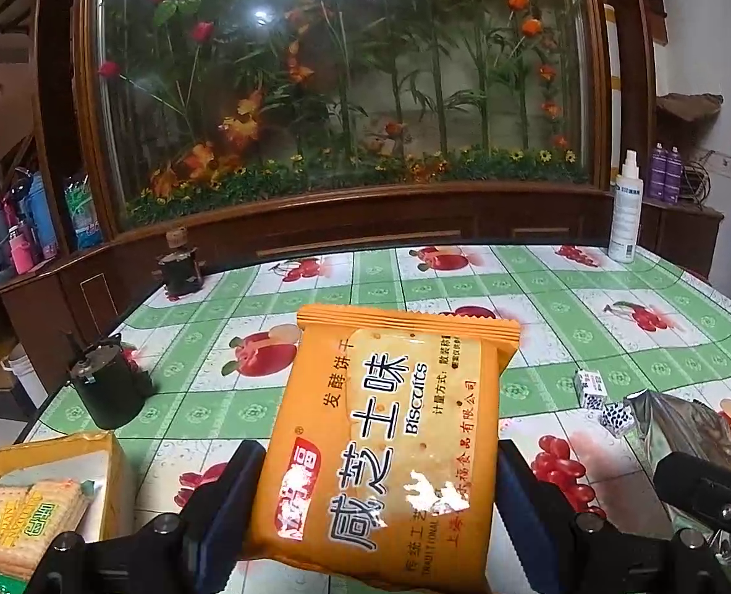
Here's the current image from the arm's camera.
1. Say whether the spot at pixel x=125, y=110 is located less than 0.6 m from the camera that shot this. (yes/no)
no
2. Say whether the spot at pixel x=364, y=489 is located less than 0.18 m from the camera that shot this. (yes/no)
yes
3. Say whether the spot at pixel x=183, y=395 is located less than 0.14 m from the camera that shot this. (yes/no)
no
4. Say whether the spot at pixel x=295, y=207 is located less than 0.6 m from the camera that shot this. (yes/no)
no
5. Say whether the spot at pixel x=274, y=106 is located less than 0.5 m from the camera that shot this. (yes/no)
no
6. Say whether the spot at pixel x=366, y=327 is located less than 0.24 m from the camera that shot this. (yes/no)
yes
